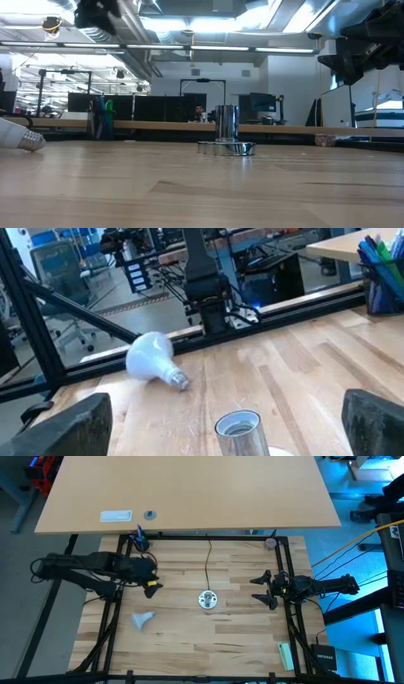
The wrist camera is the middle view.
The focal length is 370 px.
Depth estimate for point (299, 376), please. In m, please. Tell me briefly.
The estimated depth of point (299, 376) from the camera is 0.519 m.

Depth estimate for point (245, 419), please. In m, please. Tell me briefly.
The estimated depth of point (245, 419) from the camera is 0.306 m.

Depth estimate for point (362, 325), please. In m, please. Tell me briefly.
The estimated depth of point (362, 325) from the camera is 0.627 m.

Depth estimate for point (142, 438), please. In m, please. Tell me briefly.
The estimated depth of point (142, 438) from the camera is 0.478 m.

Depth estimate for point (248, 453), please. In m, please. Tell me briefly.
The estimated depth of point (248, 453) from the camera is 0.295 m.

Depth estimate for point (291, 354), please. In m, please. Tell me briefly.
The estimated depth of point (291, 354) from the camera is 0.595 m.

